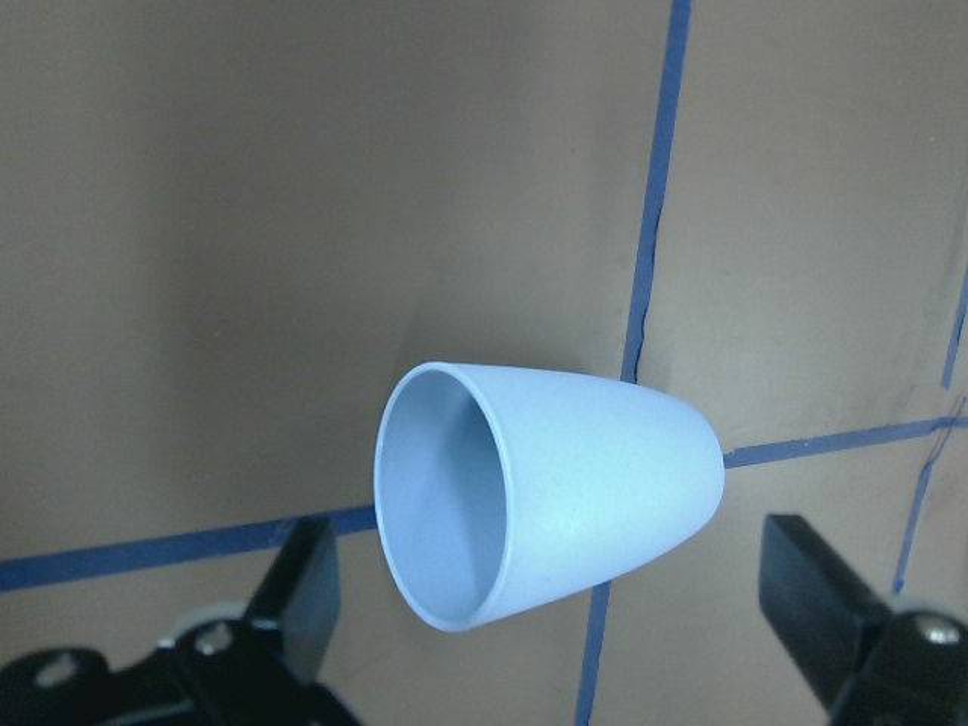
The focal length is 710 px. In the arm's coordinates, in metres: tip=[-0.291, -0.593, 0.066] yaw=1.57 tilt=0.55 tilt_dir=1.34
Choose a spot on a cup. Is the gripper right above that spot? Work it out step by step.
Cup: pixel (530, 484)
Spot straight below the gripper: (515, 505)
Offset right in the picture ≈ 0.005 m
Offset up in the picture ≈ 0.003 m
Picture right, in the arm's axes = (cos(yaw), sin(yaw)) = (cos(1.57), sin(1.57)) = (0.001, 1.000)
Picture up, in the arm's axes = (-sin(yaw), cos(yaw)) = (-1.000, 0.001)
Move = offset right × picture right + offset up × picture up = 0.005 × (0.001, 1.000) + 0.003 × (-1.000, 0.001) = (-0.003, 0.005) m
Target = tip + move = (-0.291, -0.593) + (-0.003, 0.005) = (-0.294, -0.588) m
Length of the move = √((-0.003)² + 0.005²) = 0.006 m
Lined up (within 0.02 m)? 0.006 < 0.02, so yes
